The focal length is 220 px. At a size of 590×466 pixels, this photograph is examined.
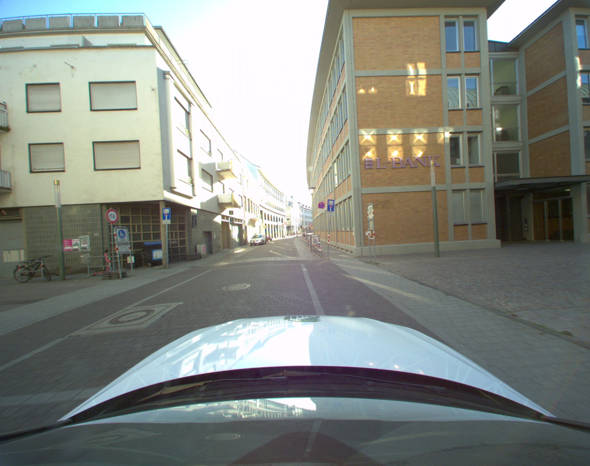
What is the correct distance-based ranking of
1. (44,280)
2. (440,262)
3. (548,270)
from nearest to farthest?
(548,270) → (440,262) → (44,280)

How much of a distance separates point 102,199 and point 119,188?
1.06 meters

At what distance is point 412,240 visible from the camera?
12.4 meters

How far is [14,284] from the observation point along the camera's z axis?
9.83m

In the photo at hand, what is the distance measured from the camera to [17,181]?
11.5 metres

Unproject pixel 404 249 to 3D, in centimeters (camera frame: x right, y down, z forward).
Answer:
(577, 95, 1209)

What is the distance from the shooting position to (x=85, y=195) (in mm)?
11658

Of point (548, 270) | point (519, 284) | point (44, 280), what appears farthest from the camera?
point (44, 280)

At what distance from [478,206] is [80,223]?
72.0 feet

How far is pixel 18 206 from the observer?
11.6 metres

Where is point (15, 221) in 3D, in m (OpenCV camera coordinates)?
(-15.43, -0.55, 12.03)

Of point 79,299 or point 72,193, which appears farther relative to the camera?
point 72,193

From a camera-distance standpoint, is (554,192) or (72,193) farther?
(554,192)

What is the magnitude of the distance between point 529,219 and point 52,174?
29.3 metres

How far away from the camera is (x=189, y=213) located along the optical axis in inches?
589

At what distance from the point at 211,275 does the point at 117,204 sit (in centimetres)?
791

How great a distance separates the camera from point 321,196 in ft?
81.8

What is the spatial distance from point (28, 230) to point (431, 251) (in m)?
21.6

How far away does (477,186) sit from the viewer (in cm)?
1249

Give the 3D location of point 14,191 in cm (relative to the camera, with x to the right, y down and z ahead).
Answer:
(-1486, -205, 1155)

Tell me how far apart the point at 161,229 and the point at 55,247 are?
5.58 metres

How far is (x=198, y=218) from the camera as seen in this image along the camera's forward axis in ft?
53.6

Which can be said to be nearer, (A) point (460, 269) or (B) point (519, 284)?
(B) point (519, 284)
